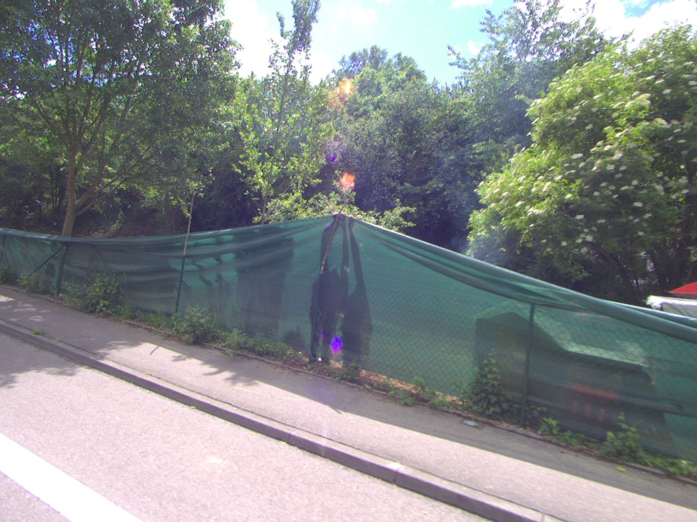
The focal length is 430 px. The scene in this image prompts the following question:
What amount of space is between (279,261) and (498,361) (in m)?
3.36

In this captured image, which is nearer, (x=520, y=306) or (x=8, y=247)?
(x=520, y=306)

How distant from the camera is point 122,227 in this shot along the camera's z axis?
29490 mm

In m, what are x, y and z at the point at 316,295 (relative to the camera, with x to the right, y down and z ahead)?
(-0.47, 0.47, 6.04)

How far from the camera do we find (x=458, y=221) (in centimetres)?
2168

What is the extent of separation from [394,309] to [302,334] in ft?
4.89

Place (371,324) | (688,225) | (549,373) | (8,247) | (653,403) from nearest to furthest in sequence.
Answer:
(653,403)
(549,373)
(371,324)
(688,225)
(8,247)

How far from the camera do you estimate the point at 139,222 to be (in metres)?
30.9

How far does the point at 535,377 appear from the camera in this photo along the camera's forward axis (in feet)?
15.4

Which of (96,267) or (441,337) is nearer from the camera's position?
(441,337)

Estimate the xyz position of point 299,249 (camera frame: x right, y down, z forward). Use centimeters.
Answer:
(-71, -17, 621)

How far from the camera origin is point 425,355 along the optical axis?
17.3 feet

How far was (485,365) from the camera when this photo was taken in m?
4.92

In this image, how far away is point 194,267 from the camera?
23.8 feet

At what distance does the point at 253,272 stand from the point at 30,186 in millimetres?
25739

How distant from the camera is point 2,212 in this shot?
30.2 m

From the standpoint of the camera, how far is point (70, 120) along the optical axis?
8.33 metres

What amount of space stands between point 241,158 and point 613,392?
7692 millimetres

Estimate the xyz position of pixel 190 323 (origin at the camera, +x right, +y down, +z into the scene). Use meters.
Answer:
(-2.58, 0.98, 6.86)

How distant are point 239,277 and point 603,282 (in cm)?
1148

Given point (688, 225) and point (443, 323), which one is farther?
point (688, 225)

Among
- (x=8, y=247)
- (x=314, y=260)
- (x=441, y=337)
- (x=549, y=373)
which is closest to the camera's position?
(x=549, y=373)

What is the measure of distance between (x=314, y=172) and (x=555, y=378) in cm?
698
